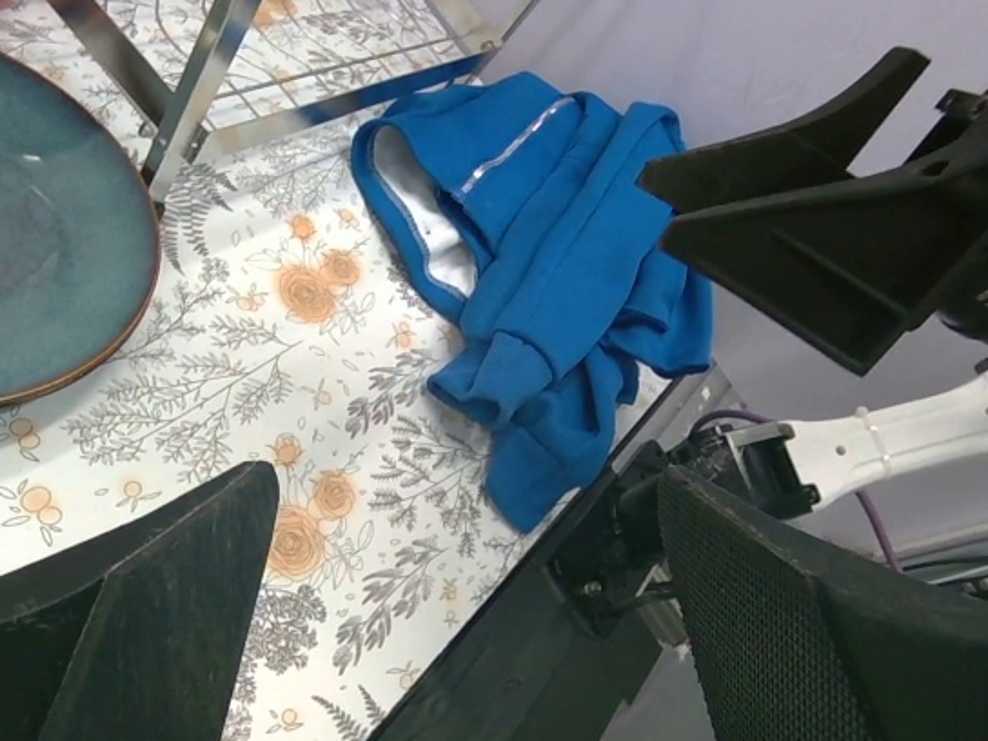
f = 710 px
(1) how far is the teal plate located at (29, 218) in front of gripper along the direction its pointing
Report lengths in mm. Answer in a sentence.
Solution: Only counting the approach direction, the teal plate located at (29, 218) is forward of the fingertip plane by 218 mm.
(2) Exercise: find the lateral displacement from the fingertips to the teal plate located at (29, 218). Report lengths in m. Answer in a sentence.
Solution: To be in line with the teal plate located at (29, 218), the fingertips should slide 0.23 m left.
